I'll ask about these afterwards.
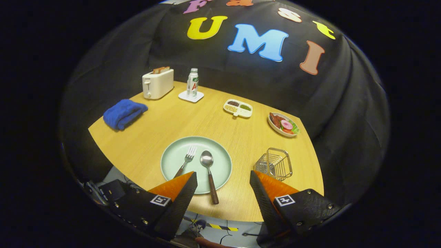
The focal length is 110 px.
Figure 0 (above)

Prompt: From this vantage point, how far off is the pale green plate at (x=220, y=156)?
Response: 33.6 centimeters

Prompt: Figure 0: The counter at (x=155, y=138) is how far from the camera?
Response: 34.9 centimeters

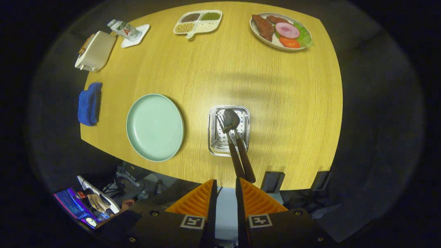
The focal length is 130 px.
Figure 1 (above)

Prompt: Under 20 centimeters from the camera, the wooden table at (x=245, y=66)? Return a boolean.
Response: false

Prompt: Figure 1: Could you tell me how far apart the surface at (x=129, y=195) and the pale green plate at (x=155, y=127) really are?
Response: 132.4 centimeters

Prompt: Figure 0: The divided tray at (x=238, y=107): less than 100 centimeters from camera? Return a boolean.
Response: true

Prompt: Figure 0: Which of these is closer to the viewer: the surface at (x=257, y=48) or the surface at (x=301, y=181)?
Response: the surface at (x=301, y=181)

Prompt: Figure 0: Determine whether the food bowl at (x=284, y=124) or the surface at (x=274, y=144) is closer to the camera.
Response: the surface at (x=274, y=144)

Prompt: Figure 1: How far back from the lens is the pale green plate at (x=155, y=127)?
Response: 36.2 centimeters

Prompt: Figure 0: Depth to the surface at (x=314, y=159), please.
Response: 39.8 centimeters

